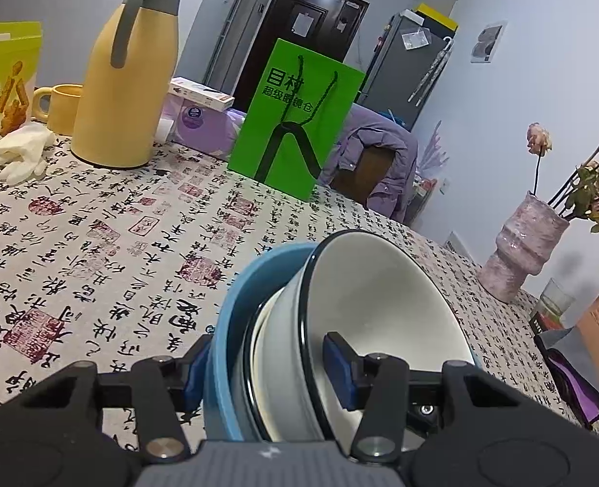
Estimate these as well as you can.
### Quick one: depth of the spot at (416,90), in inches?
Approximately 113.4 inches.

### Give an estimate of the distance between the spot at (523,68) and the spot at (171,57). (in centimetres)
Approximately 182.7 centimetres.

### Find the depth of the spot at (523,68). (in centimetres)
Approximately 147.3 centimetres.

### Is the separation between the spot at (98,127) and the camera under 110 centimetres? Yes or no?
Yes.

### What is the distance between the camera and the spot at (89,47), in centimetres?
Approximately 233.9 centimetres.

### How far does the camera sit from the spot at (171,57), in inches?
Approximately 18.3 inches.

